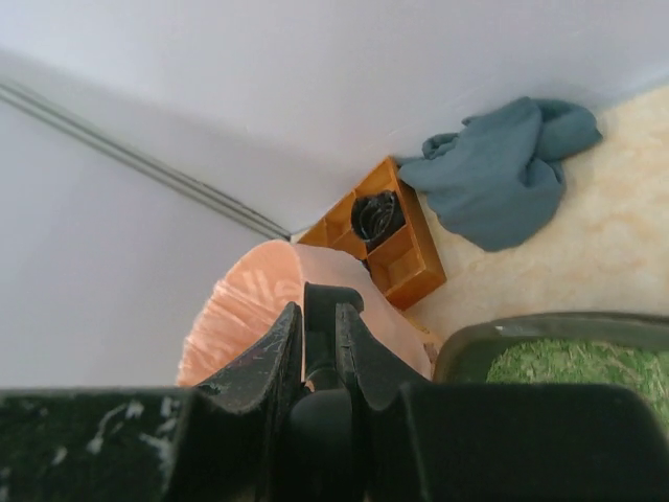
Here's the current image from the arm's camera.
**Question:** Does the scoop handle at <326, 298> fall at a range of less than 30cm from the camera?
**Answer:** Yes

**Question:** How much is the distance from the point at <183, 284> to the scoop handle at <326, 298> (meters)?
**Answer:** 0.763

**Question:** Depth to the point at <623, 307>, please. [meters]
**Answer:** 0.376

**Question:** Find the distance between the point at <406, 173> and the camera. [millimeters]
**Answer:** 616

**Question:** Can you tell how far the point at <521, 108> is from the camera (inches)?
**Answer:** 19.0

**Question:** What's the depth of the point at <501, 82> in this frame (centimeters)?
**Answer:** 51.6

